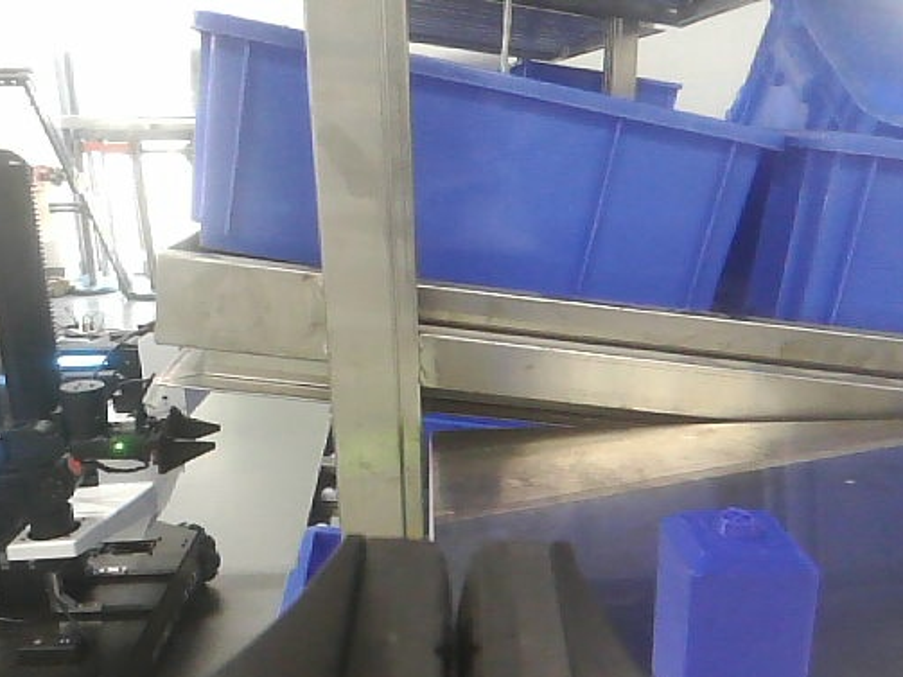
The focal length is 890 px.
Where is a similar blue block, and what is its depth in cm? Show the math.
Position in the image: (735, 609)
Edge pixels: (654, 619), (812, 630)
Apparent size = √((812 - 654)² + (630 - 619)²) = 158 px
Actual size ≈ 5.8 cm
Depth = focal length · actual size / apparent size = 890 · 5.8 / 158 = 32.7 cm
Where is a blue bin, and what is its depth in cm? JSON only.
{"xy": [887, 234], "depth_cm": 69.4}
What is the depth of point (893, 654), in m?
0.377
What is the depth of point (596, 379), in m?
0.642
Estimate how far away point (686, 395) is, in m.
0.652
